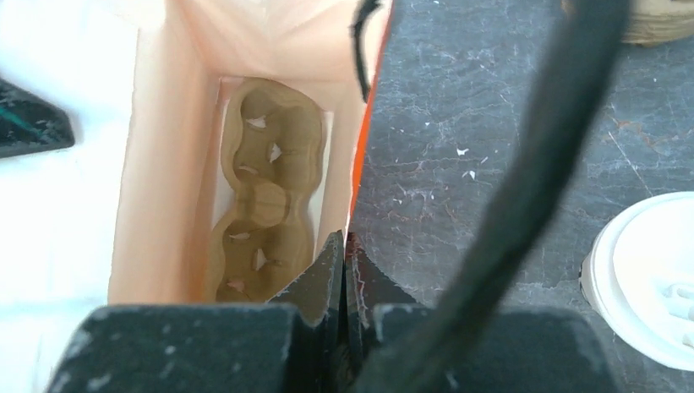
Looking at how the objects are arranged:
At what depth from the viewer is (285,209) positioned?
22.0cm

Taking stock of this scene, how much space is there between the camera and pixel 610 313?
0.186 meters

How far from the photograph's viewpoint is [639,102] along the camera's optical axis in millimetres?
306

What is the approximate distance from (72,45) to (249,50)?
3.30 inches

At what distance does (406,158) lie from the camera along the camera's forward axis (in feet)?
1.212

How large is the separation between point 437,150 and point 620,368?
8.95 inches

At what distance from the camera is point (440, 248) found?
336 mm

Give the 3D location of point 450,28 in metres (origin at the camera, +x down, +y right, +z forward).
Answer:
(-0.179, 0.110, 0.387)

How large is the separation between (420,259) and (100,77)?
0.908ft

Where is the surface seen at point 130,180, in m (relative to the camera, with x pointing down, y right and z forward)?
(-0.007, -0.094, 0.159)

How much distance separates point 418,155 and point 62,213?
0.292 metres

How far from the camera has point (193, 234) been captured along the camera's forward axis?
19.9 cm

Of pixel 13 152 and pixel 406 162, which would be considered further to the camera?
pixel 406 162

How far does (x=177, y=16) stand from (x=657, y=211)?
262 mm

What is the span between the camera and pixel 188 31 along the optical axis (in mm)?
188

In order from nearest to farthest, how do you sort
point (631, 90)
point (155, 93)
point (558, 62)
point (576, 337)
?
point (576, 337) → point (155, 93) → point (631, 90) → point (558, 62)

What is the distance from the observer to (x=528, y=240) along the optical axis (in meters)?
0.310

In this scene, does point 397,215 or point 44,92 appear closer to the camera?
point 44,92

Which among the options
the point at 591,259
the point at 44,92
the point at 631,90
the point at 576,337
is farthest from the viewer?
the point at 631,90

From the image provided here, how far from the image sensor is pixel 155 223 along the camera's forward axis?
0.569 feet

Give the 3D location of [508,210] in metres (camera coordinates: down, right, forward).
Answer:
(0.012, 0.142, 0.319)

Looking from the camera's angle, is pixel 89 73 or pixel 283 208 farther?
pixel 283 208

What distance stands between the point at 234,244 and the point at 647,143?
1.087 feet
